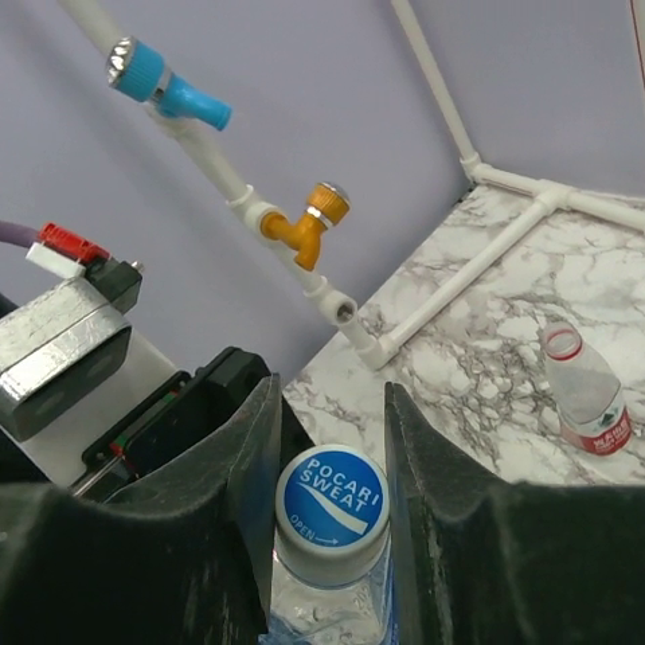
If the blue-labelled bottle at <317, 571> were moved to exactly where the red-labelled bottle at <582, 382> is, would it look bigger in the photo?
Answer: no
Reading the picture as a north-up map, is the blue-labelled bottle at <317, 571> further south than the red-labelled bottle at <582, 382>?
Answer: yes
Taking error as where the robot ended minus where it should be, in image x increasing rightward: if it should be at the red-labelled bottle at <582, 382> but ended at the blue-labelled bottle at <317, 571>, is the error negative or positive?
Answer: negative
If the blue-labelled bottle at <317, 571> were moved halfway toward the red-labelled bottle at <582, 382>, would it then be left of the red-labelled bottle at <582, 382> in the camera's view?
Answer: yes
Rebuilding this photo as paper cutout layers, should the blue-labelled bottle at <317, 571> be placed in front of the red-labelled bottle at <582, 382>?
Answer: yes
